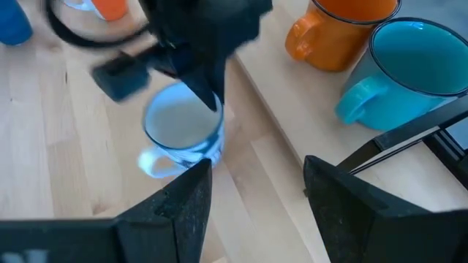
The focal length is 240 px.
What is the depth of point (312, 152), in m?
0.307
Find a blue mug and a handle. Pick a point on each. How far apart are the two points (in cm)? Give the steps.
Blue mug: at (408, 77), depth ~ 31.0 cm
Handle: at (301, 35), depth ~ 30.5 cm
Gap in the image plane ~ 15.2 cm
Depth gap = 31.0 - 30.5 = 0.5 cm
Distance = sqrt(gap in the image plane**2 + depth gap**2) = sqrt(15.2**2 + 0.5**2) = 15.2 cm
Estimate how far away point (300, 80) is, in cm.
35.9
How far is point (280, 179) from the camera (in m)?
0.335
